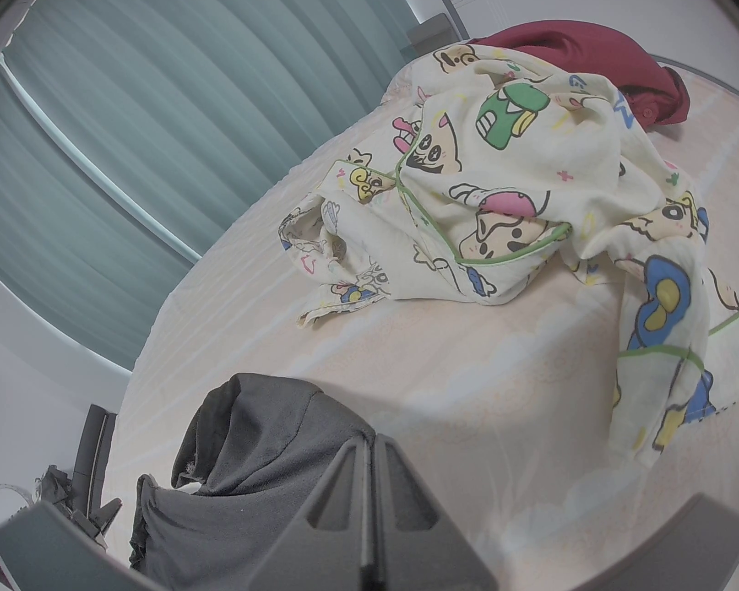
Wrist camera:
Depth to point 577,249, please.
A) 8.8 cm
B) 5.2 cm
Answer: A
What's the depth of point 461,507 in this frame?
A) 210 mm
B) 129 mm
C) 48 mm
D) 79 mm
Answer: D
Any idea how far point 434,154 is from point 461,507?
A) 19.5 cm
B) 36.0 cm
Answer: A
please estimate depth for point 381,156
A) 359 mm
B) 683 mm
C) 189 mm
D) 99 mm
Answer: C
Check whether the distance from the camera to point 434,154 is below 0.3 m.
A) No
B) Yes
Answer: B
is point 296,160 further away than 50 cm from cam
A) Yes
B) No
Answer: A
